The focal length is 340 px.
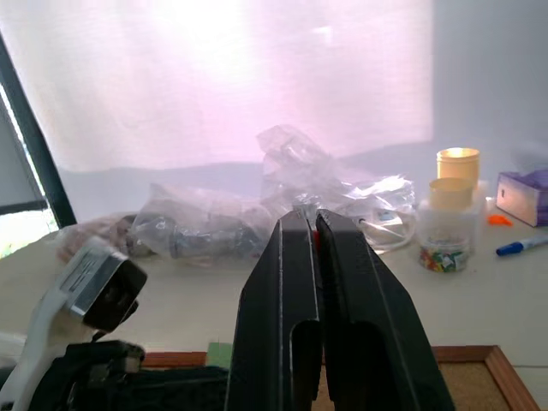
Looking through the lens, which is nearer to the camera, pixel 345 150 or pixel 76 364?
pixel 76 364

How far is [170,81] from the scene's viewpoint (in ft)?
2.264

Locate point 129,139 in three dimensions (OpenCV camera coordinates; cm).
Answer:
(-32.1, -14.5, 76.7)

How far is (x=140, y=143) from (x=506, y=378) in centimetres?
75.0

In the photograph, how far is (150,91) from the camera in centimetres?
70.7

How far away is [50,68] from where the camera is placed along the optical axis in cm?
72.7

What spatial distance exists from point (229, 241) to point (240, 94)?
320 millimetres

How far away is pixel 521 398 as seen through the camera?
23.4 centimetres

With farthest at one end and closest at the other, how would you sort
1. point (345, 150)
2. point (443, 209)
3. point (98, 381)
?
point (345, 150)
point (443, 209)
point (98, 381)

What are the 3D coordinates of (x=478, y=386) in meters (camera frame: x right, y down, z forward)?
(0.156, 0.138, 0.249)

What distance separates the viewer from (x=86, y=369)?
15.5 cm

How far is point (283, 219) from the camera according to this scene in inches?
3.51

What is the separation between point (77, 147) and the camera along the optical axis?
0.799 m

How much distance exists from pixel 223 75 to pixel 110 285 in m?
0.571

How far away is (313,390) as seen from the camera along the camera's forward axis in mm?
63

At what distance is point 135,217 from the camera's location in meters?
0.590

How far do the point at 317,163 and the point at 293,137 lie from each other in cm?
5.9

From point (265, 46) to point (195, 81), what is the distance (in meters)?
0.159

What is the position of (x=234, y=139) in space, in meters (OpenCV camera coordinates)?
(-0.076, -0.137, 0.720)

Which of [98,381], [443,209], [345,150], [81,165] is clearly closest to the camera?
[98,381]

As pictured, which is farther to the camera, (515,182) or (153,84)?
(153,84)

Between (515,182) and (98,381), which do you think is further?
(515,182)

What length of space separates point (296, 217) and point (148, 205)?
539 millimetres
